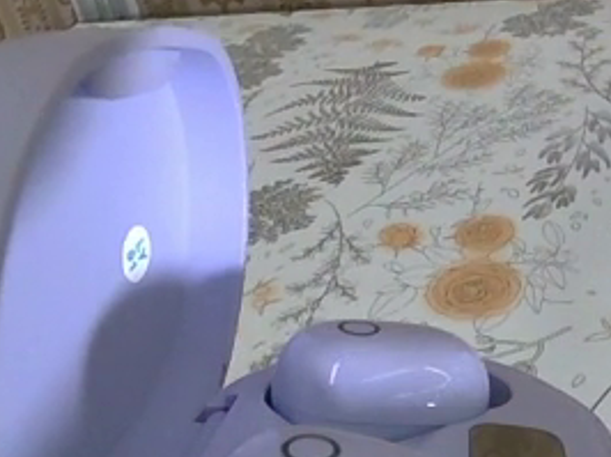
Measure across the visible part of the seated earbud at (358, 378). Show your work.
Real size ~ 2.0 cm
Edges: (275, 374), (488, 385)
Apparent size = sqrt((488 - 275)**2 + (385 - 374)**2) = 213 px
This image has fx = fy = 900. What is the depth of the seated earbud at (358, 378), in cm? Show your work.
Depth = focal length * real size / apparent size = 900 * 2.0 / 213 = 8.5 cm
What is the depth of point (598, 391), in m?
0.305
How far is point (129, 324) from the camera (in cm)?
8.3
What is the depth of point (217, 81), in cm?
8.6
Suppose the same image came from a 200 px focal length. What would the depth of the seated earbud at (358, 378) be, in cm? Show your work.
Depth = focal length * real size / apparent size = 200 * 2.0 / 213 = 1.9 cm
